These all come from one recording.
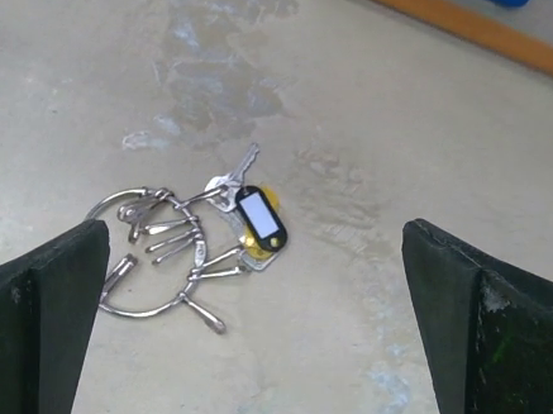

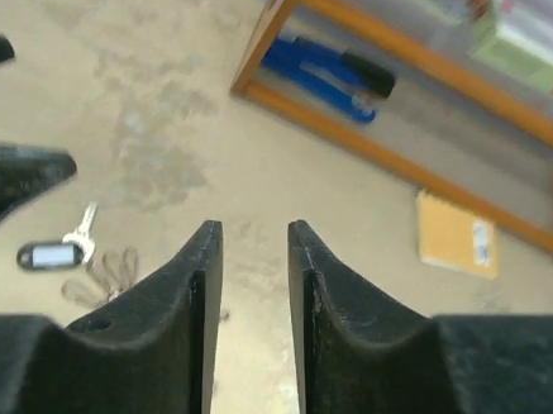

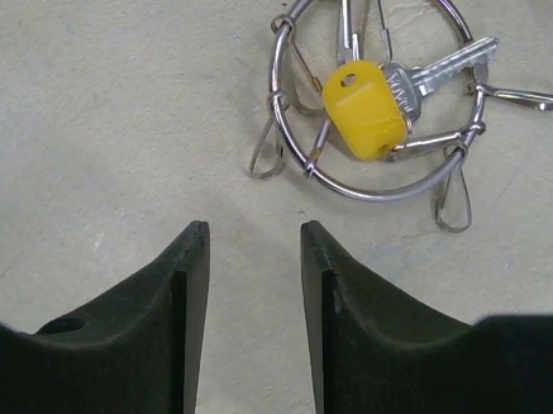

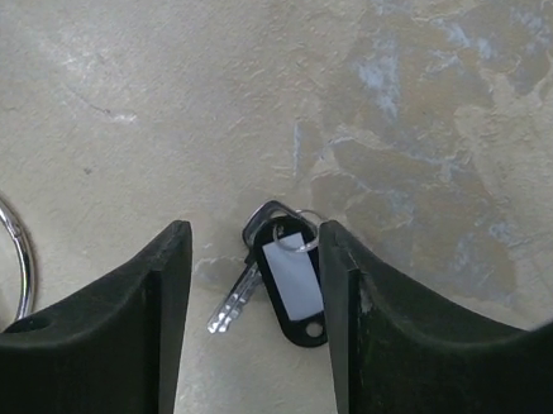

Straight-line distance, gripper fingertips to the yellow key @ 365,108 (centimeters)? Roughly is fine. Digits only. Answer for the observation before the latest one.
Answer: 6
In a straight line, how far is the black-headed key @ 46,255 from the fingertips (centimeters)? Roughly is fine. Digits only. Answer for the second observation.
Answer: 29
